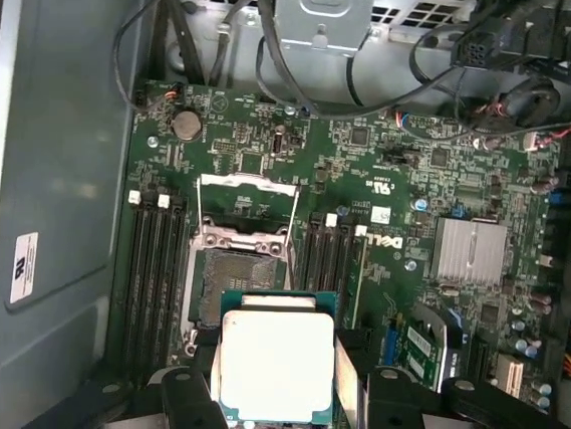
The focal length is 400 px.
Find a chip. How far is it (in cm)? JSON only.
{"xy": [359, 133], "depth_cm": 28.6}
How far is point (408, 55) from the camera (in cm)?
27.7
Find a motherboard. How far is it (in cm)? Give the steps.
Location: (252, 193)
Endpoints: (118, 230), (545, 268)
Span in pixels = sqrt((545 - 118)**2 + (268 - 230)**2) = 429 px
Physical span ~ 31.2 cm
Distance from the camera = focal length * physical span / span in pixels = 400 * 31.2 / 429 = 29.1 cm
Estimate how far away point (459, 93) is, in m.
0.275
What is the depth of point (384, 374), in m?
0.105
